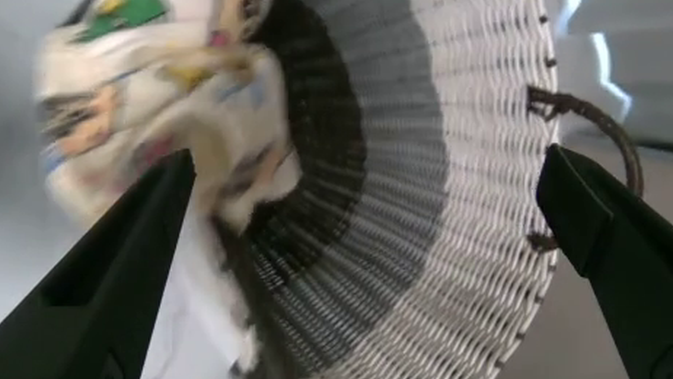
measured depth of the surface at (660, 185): 1000 mm
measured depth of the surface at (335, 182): 658 mm
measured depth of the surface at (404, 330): 506 mm
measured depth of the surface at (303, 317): 581 mm
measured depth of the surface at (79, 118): 182 mm
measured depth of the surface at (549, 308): 1028 mm
